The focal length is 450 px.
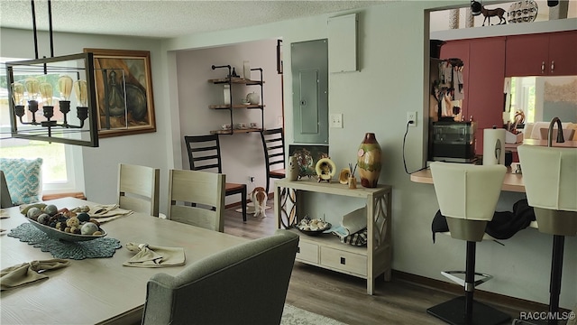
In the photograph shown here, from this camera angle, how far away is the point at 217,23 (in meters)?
3.88

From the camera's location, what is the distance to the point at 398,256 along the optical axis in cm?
350

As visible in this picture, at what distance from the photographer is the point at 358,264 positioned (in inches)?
128

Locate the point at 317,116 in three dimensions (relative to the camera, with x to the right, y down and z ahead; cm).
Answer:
(24, -39, 377)

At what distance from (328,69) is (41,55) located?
2620 mm

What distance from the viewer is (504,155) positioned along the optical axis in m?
3.01

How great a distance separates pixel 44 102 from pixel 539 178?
249 cm

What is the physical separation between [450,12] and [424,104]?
3021mm

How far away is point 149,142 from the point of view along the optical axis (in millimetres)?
4914

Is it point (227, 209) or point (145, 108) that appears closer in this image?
point (145, 108)

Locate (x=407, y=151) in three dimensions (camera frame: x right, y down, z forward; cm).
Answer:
(87, -8, 333)

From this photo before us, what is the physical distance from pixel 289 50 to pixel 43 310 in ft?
9.66

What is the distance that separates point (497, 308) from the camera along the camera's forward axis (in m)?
2.99

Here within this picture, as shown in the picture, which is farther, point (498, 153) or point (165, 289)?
point (498, 153)

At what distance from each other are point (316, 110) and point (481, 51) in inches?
103

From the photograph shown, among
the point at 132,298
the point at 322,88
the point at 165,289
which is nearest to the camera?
the point at 165,289

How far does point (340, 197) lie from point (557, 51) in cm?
294

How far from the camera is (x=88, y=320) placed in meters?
1.29

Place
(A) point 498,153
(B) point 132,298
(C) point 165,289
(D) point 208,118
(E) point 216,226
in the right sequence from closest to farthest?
(C) point 165,289, (B) point 132,298, (E) point 216,226, (A) point 498,153, (D) point 208,118

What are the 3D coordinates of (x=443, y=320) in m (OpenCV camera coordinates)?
(0.96, 0.98, 2.83)

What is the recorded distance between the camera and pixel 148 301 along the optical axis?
1050 mm

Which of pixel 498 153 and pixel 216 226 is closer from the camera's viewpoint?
pixel 216 226

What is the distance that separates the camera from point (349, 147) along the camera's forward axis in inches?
143
